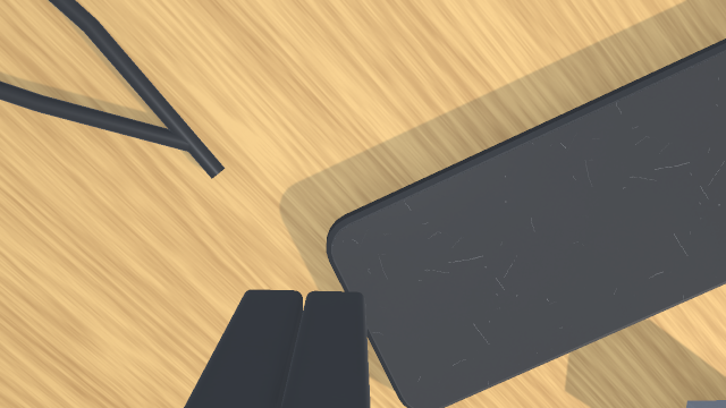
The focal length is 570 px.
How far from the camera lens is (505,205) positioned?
0.168m

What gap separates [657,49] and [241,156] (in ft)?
0.415

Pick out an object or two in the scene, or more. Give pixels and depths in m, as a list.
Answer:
- phone (546, 237): 0.171 m

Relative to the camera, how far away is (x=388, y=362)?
0.583 feet

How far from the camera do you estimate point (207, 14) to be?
0.160 metres

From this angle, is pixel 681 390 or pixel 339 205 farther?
pixel 681 390

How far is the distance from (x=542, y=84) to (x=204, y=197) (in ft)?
0.347

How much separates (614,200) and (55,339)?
17.6cm

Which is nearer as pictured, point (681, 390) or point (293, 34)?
point (293, 34)

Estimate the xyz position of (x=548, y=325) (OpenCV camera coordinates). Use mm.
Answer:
(58, 38, 178)

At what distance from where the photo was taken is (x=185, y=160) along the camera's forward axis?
0.553ft

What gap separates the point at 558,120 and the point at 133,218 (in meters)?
0.128

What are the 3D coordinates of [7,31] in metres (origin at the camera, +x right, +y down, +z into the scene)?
(-0.098, -0.048, 0.158)

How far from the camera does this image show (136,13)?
15.9 cm

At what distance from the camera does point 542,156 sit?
16.6 centimetres

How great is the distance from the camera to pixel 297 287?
0.179 meters

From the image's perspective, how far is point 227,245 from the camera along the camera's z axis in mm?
175
